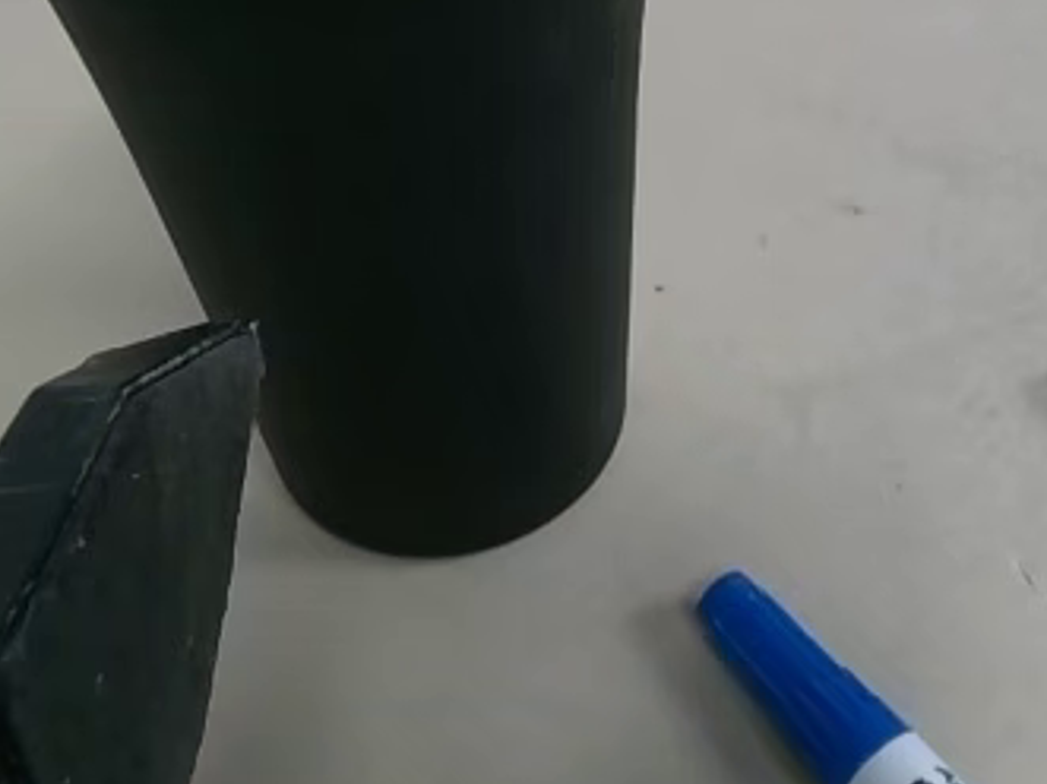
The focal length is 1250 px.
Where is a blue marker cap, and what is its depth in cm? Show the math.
Position in the image: (814, 697)
Opposite edges: (703, 593), (866, 756)
Size in pixels = √((866 - 703)² + (756 - 593)²) = 231 px
Actual size ≈ 3.0 cm
Depth = focal length × actual size / size in pixels = 1250 × 3.0 / 231 = 16.2 cm
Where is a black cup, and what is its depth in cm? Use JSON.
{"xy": [336, 45], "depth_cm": 12.0}
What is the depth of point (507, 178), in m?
0.143
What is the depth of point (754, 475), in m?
0.193
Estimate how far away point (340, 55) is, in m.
0.121
